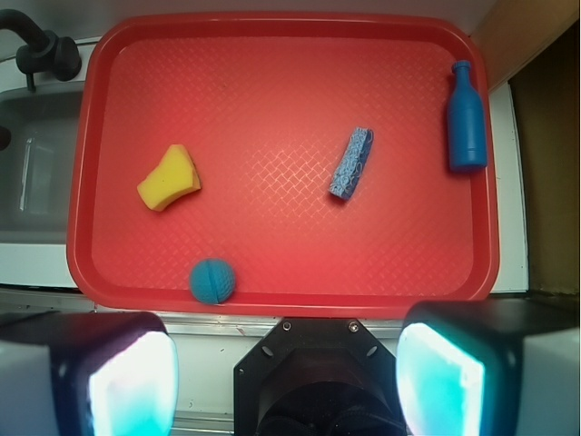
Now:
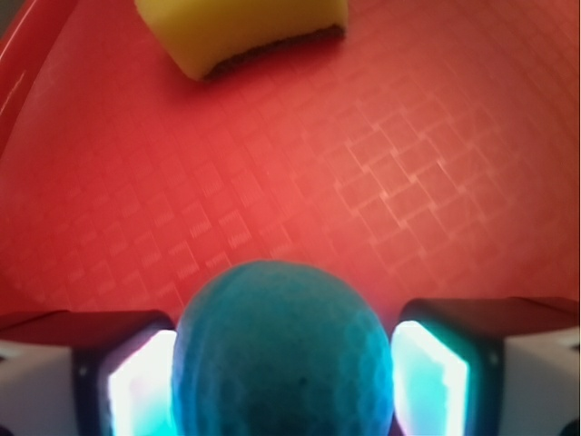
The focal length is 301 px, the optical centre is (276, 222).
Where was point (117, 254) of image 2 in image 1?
[152, 265]
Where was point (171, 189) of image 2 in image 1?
[163, 243]
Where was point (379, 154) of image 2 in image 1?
[217, 222]
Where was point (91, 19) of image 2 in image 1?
[111, 186]
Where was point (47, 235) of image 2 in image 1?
[126, 266]
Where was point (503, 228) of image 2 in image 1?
[248, 235]
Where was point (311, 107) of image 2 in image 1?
[197, 212]
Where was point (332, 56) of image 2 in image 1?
[199, 195]
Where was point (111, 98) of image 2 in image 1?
[133, 218]
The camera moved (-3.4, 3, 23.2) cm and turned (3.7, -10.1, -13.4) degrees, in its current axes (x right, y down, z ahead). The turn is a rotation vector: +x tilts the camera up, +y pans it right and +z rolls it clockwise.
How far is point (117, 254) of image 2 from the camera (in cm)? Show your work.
Match in image 1: (152, 265)
Lens distortion: small
Without the rotation = (152, 265) rotated by (-3.7, 10.1, 13.4) degrees = (201, 259)
Parallax in x = 201 - 117 = 84 px
Pixels from centre = 201 - 276 = -75 px
Depth = (focal length × move right - pixels from centre × move ahead) / parallax = (301 × (-3.4) - (-75) × 23.2) / 84 = (-1023.4 - (-1740)) / 84 = 716.6 / 84 = 8.5 cm
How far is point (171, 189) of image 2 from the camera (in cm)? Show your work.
Match in image 1: (163, 243)
Lens distortion: small
Without the rotation = (163, 243) rotated by (-3.7, 10.1, 13.4) degrees = (216, 241)
Parallax in y = 241 - 189 = 52 px
Pixels from centre = 241 - 222 = 19 px
Depth = (focal length × move down - pixels from centre × move ahead) / parallax = (301 × 3 - 19 × 23.2) / 52 = (903 - 440.8) / 52 = 462.2 / 52 = 8.9 cm
